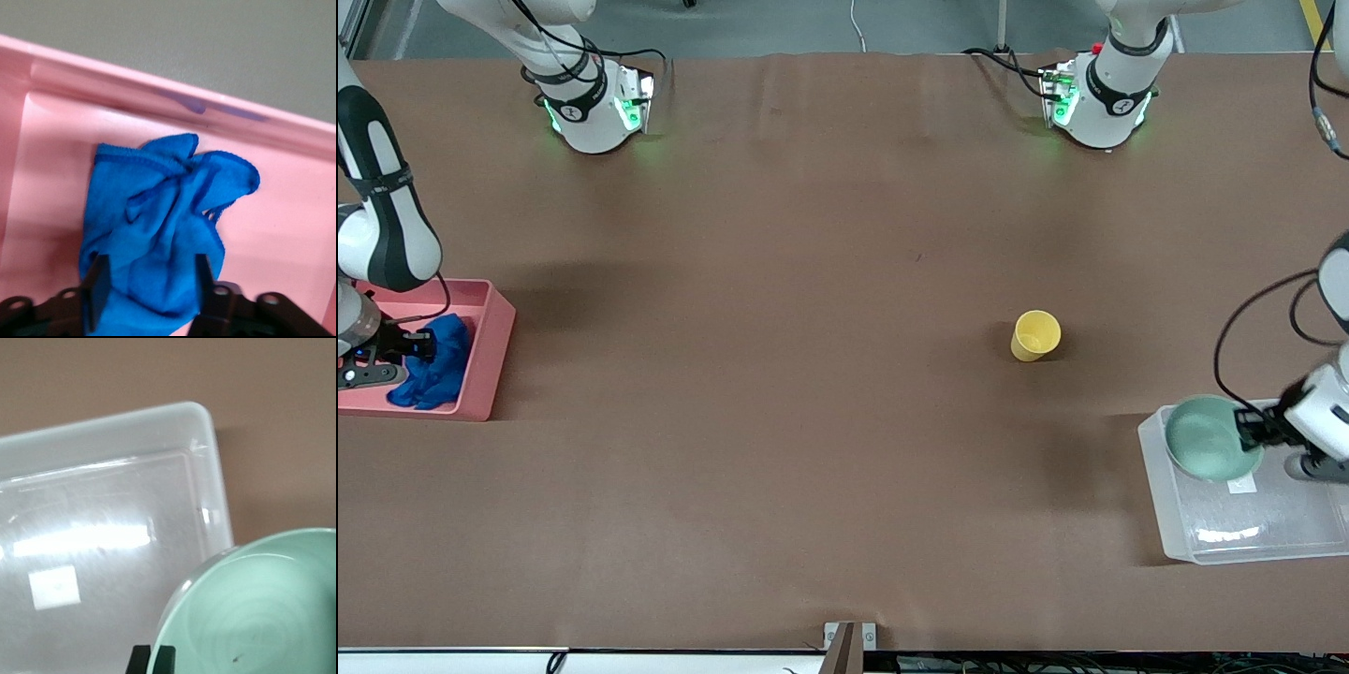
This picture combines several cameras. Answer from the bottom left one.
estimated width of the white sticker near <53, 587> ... 4.4 cm
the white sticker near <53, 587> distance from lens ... 37.4 cm
